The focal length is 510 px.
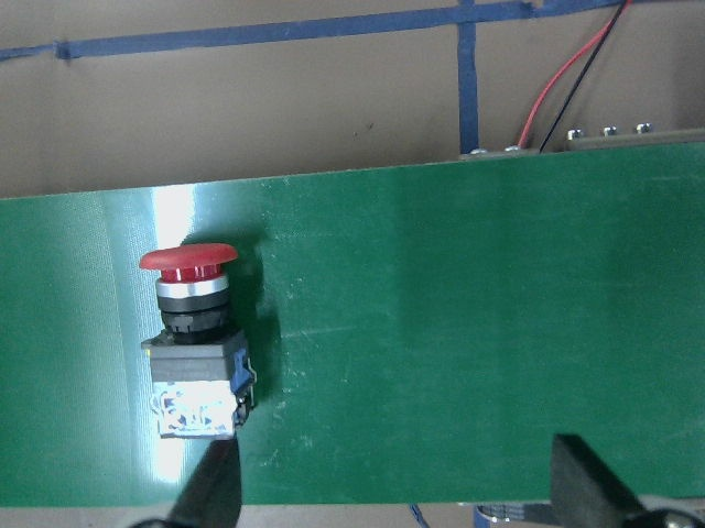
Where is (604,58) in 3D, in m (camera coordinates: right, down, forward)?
(0.135, -0.111, 0.277)

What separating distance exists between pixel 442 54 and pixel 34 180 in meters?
0.255

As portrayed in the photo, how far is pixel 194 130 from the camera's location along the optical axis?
11.85 inches

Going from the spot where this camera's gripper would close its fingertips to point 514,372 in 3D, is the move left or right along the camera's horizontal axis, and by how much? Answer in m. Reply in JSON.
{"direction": "right", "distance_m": 0.058}

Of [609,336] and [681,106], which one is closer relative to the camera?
[609,336]

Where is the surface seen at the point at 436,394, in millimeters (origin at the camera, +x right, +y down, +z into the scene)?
(37, 58, 228)

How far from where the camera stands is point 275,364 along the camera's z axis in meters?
0.235

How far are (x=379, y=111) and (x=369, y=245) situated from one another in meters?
0.101

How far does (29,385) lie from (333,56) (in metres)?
0.233

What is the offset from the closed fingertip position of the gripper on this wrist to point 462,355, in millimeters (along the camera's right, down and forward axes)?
(36, -17, 66)

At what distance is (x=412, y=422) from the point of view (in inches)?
9.05

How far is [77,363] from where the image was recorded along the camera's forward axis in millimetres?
244

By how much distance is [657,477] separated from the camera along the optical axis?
0.720 feet

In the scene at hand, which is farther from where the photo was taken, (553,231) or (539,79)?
(539,79)

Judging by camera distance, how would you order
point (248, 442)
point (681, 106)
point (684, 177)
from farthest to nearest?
point (681, 106) → point (248, 442) → point (684, 177)

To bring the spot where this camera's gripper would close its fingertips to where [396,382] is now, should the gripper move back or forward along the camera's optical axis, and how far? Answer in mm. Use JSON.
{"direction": "forward", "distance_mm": 70}

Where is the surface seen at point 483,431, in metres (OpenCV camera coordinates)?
(0.057, 0.074, 0.227)

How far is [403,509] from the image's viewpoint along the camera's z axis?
0.309 meters

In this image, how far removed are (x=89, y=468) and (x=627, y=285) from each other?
0.854ft

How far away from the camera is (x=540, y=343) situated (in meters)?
0.223

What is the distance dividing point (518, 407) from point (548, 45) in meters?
0.193

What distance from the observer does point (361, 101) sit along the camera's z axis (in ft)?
0.954

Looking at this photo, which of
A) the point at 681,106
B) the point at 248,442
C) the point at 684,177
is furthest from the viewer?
the point at 681,106

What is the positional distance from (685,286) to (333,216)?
6.02 inches

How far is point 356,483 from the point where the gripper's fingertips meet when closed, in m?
0.085

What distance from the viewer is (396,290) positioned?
227 millimetres

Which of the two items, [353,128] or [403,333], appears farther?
[353,128]
